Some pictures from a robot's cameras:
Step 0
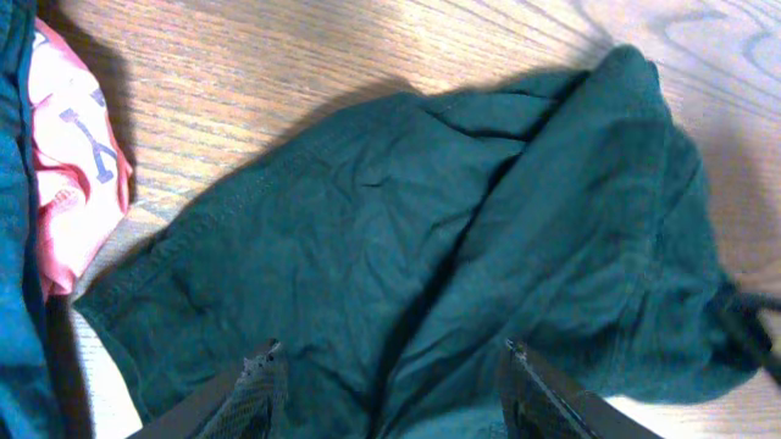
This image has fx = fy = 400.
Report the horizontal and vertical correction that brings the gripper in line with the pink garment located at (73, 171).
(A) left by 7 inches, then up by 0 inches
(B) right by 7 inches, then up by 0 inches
A

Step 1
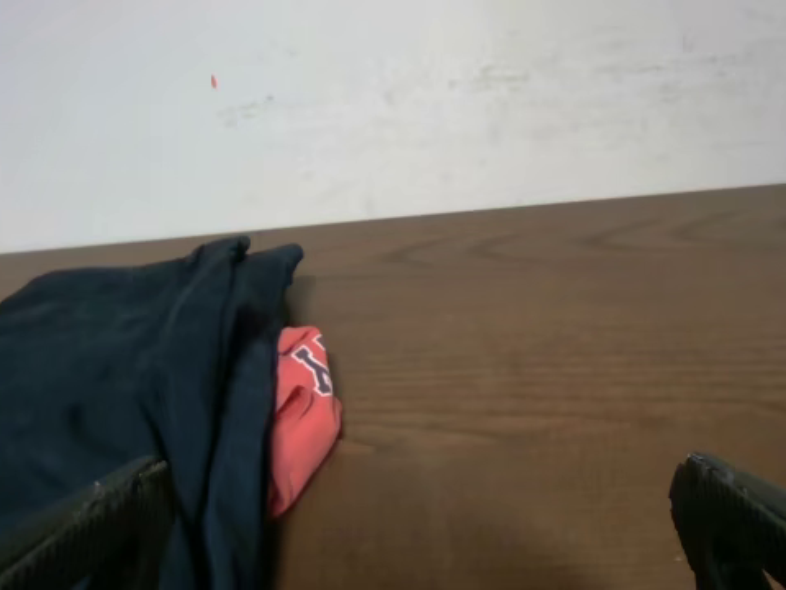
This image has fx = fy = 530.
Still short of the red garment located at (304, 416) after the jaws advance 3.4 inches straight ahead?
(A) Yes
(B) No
A

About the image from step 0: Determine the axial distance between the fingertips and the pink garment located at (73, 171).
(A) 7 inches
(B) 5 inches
B

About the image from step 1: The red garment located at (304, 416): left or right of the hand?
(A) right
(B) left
B

